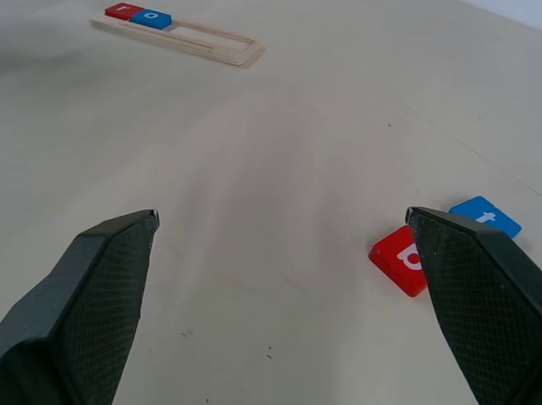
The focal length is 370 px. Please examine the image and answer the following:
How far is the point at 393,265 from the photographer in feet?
0.588

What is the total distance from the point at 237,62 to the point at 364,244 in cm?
21.5

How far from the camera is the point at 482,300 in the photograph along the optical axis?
0.070m

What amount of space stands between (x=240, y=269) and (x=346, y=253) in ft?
0.182

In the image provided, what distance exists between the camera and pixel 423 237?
9.7 cm

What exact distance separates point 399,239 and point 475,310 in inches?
4.79

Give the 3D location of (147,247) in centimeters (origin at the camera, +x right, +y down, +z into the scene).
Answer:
(-3.2, 1.2, 9.6)

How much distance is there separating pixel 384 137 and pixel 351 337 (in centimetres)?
16.3

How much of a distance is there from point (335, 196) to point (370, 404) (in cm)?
11.3

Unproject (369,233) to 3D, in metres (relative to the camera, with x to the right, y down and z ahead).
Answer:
(0.054, 0.017, 0.202)

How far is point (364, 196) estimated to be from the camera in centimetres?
22.1

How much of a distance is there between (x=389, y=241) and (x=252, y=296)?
0.076 meters

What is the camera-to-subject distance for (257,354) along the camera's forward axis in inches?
5.86

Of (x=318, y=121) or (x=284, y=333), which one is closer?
(x=284, y=333)

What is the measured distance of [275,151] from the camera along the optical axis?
244 mm

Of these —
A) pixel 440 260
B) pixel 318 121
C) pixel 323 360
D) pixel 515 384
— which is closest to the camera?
pixel 515 384

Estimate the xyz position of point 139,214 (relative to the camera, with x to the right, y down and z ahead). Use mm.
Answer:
(-35, 3, 98)

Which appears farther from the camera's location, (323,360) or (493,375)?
(323,360)

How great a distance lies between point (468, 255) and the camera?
0.074m

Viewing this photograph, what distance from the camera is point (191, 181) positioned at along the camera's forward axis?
0.705 feet

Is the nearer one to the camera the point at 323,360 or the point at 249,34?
the point at 323,360

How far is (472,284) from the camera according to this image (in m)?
0.074

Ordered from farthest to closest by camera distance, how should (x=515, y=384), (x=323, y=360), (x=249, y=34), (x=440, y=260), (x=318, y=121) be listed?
(x=249, y=34) → (x=318, y=121) → (x=323, y=360) → (x=440, y=260) → (x=515, y=384)
